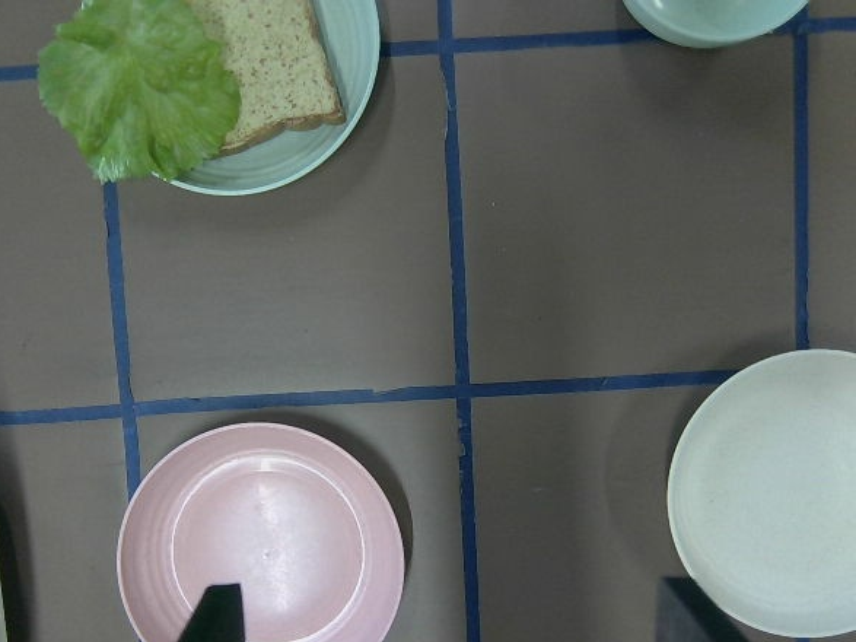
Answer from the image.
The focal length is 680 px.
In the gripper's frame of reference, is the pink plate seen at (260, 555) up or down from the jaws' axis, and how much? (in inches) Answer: 5.1 in down
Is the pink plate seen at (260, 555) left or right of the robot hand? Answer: Left
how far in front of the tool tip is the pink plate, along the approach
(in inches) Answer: About 12.8 in
